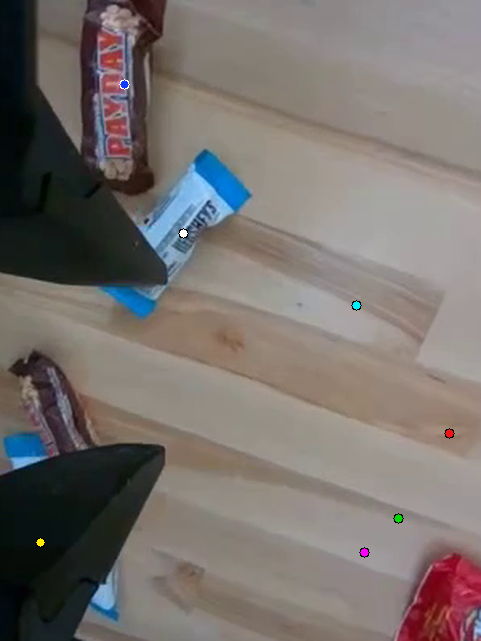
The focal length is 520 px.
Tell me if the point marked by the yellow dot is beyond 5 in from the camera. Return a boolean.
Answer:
false
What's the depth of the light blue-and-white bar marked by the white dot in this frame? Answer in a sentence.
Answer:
In this image, the depth of the light blue-and-white bar marked by the white dot is roughly 10.1 in.
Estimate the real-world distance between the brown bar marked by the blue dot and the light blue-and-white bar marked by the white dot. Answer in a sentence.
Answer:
As the crow flies, the brown bar marked by the blue dot to the light blue-and-white bar marked by the white dot is 2.9 in.
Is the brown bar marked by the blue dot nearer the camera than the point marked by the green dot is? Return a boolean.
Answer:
true
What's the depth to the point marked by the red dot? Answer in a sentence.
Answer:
The distance from the camera to the point marked by the red dot is 11.3 in.
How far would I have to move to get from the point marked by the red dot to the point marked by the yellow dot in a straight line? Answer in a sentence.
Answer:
The point marked by the yellow dot lies at a distance from the point marked by the red dot of about 10.4 in.
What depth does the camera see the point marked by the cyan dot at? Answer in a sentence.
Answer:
The distance from the camera to the point marked by the cyan dot is 10.9 in.
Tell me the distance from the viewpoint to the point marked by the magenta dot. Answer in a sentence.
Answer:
Along the camera's viewing axis, the point marked by the magenta dot is 12.4 in out.
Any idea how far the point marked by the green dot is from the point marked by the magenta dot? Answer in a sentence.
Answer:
From the point marked by the green dot to the point marked by the magenta dot it is 1.2 in.
